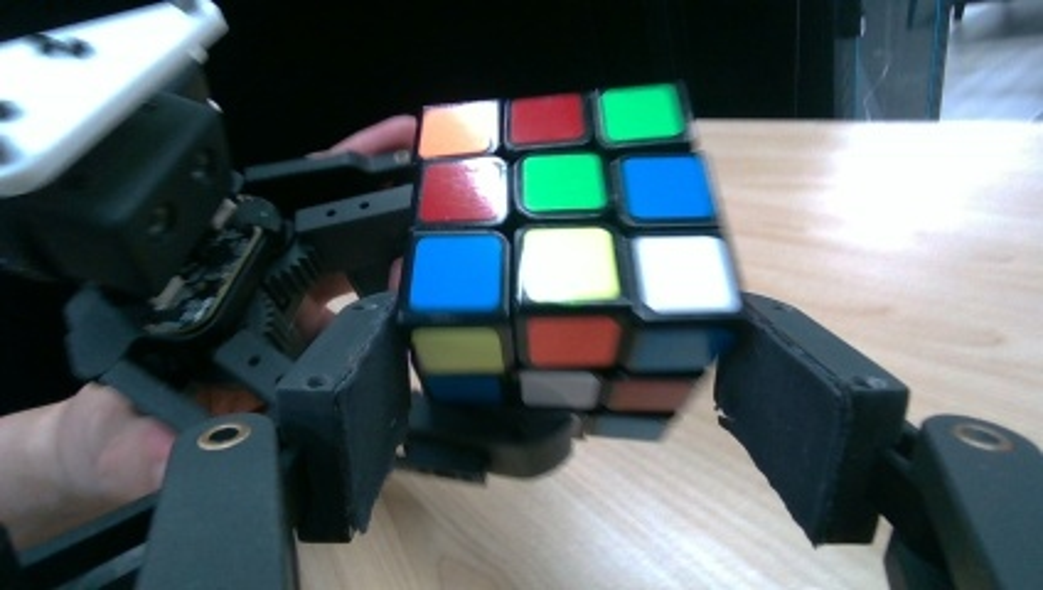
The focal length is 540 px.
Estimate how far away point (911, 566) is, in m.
0.061
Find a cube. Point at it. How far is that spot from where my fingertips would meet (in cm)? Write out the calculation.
Where the fingertips would meet: pixel (562, 326), depth ≈ 11.2 cm
Cube: pixel (567, 247), depth ≈ 9.9 cm
Forward = object depth - fingertip depth = 9.9 - 11.2 = -1.3 cm
Right of the fingertips ≈ 0.0 cm
Down from the fingertips ≈ -1.5 cm
Distance = √(forward² + right² + down²) = √((-1.3)² + 0.0² + (-1.5)²) = 2.0 cm
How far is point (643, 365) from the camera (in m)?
0.101
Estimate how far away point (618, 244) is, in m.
0.099
